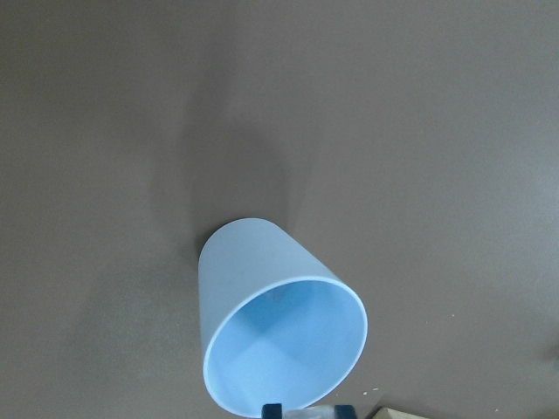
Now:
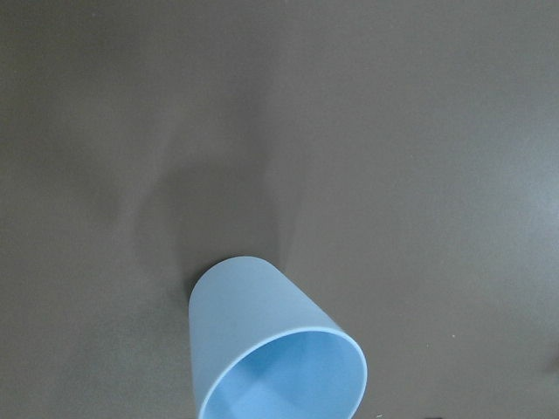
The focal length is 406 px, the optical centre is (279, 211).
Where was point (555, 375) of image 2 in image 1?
[551, 364]
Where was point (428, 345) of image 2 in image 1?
[427, 322]
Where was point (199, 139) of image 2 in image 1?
[217, 98]
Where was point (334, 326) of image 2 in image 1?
[337, 279]
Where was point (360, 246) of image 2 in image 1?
[366, 217]
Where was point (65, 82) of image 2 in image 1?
[92, 33]
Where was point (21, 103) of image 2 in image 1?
[50, 51]
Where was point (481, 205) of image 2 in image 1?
[488, 185]
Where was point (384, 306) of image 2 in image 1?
[386, 280]
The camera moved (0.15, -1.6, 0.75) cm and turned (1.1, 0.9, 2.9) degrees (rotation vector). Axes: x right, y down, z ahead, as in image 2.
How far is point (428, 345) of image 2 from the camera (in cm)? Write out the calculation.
Match in image 1: (427, 322)
Lens distortion: small
With the camera's turn undone = (427, 322) rotated by (-1.1, -0.9, -2.9) degrees = (426, 322)
Parallax in y = 322 − 345 = -23 px
Pixels from centre = 322 − 211 = 111 px
Depth = (focal length × move down − pixels from centre × move ahead) ÷ parallax = (406 × (-1.6) − 111 × 0.75) ÷ (-23) = (-649.6 − 83.25) ÷ (-23) = -732.85 ÷ (-23) = 31.9 cm
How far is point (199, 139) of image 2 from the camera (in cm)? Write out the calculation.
Match in image 1: (217, 98)
Lens distortion: small
With the camera's turn undone = (217, 98) rotated by (-1.1, -0.9, -2.9) degrees = (205, 109)
Parallax in y = 109 − 139 = -30 px
Pixels from centre = 109 − 211 = -102 px
Depth = (focal length × move down − pixels from centre × move ahead) ÷ parallax = (406 × (-1.6) − (-102) × 0.75) ÷ (-30) = (-649.6 − (-76.5)) ÷ (-30) = -573.1 ÷ (-30) = 19.1 cm
